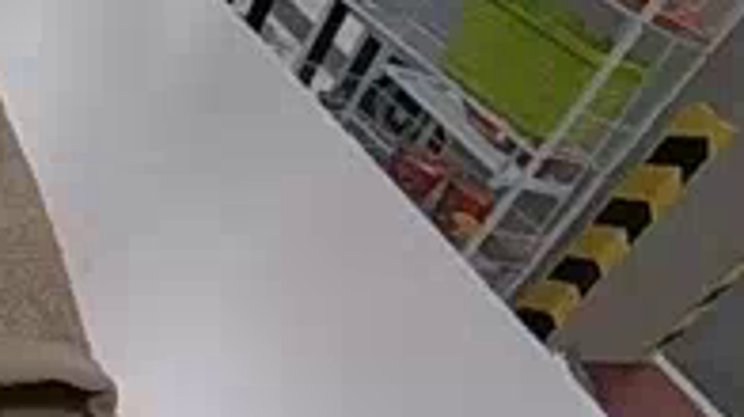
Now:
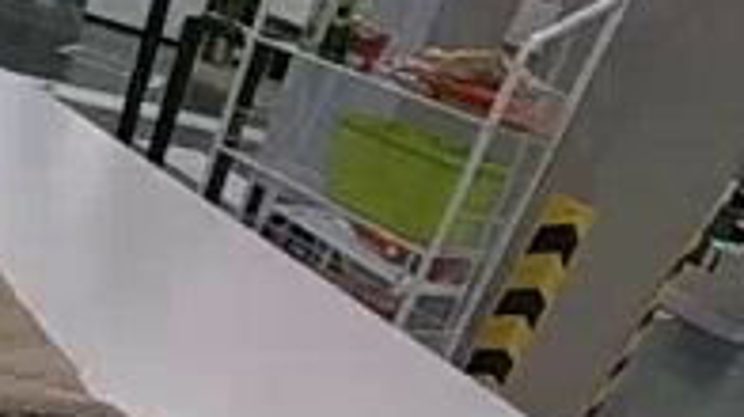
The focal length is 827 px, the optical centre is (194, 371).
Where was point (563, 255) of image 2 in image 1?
[685, 171]
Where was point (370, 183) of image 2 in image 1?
[493, 64]
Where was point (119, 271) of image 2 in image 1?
[201, 185]
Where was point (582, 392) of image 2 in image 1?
[666, 315]
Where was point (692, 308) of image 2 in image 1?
out of view
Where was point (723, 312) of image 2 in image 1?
out of view
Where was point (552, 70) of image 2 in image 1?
out of view
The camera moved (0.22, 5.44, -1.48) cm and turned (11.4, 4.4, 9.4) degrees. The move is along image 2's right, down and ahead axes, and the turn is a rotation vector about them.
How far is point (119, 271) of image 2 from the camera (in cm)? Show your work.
Same point in image 1: (201, 185)
Lens distortion: small
Without the rotation = (201, 185) rotated by (-11.4, -4.4, -9.4) degrees = (122, 358)
Disparity in y = 358 - 271 = 87 px
Pixels from centre = 358 - 371 = -13 px
Depth = (focal length · move down - pixels from centre · move ahead) / disparity = (827 · 5.44 - (-13) · (-1.48)) / 87 = (4498.88 - 19.24) / 87 = 4479.64 / 87 = 51.5 cm
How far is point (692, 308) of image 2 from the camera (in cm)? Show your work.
Same point in image 1: out of view, so can't triangulate
Depth by eye ≈ 617.0 cm
